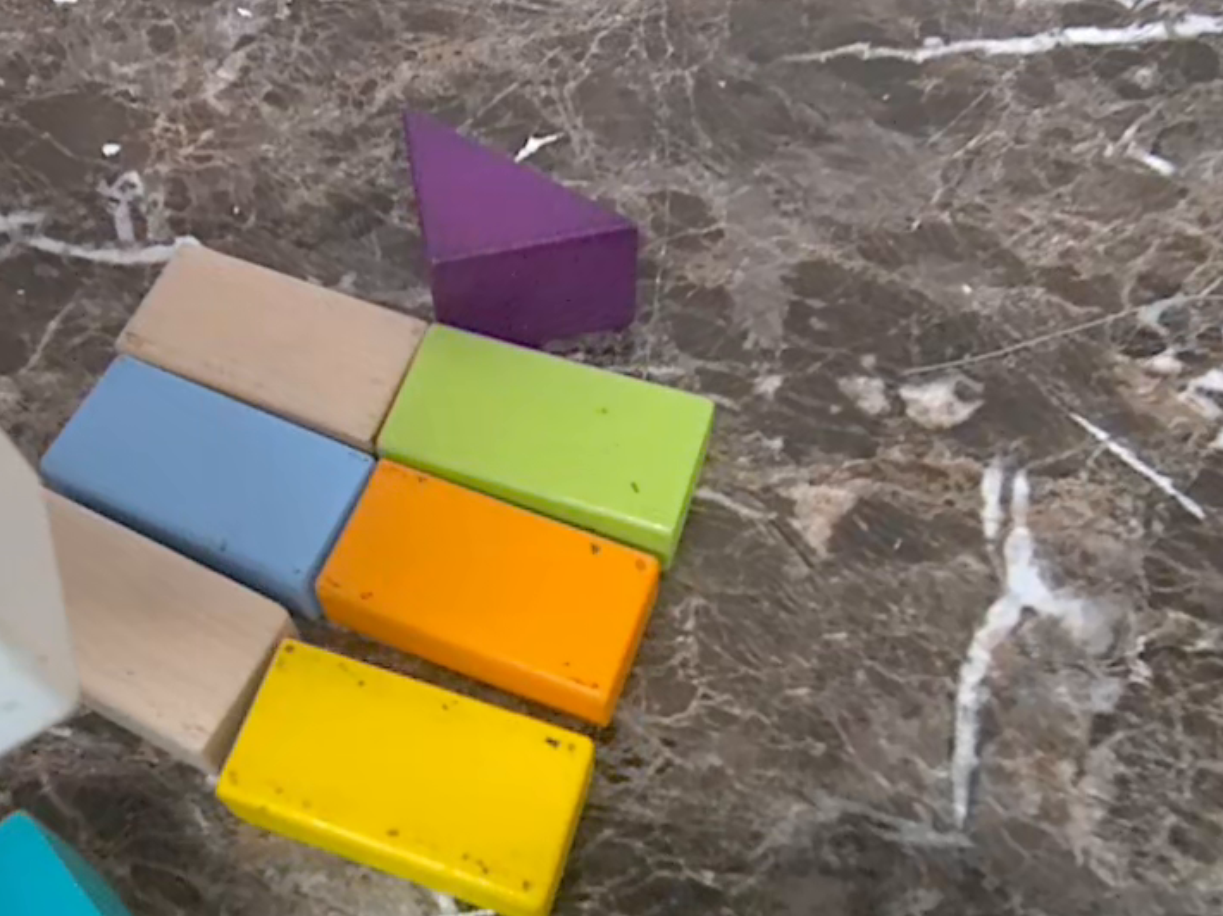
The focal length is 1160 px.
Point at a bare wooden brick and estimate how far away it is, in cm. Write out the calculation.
Position in the image: (162, 641)
Edges: (92, 709), (176, 554)
Apparent size = sqrt((176 - 92)^2 + (709 - 554)^2) = 176 px
Actual size ≈ 3.0 cm
Distance from the camera = focal length * actual size / apparent size = 1160 * 3.0 / 176 = 19.8 cm
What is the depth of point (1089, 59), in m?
0.28
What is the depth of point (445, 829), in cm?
19.2
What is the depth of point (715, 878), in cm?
20.0
